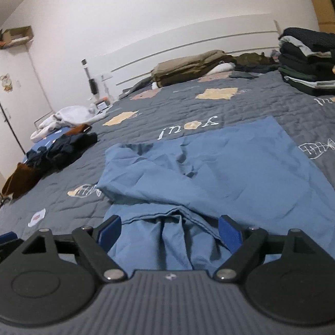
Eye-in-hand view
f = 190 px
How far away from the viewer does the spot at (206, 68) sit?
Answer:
54.1 inches
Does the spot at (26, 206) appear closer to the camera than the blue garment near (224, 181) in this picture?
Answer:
no
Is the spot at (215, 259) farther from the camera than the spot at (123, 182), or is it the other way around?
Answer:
the spot at (123, 182)
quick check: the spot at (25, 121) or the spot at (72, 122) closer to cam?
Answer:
the spot at (72, 122)
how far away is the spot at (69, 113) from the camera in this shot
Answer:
48.8 inches
